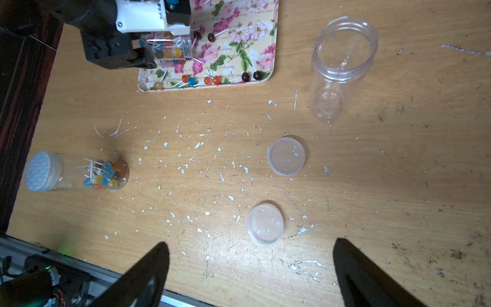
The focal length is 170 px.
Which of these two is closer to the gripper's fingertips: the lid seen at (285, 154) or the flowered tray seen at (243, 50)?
the lid
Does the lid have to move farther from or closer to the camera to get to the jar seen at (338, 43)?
closer
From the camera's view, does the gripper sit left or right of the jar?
left
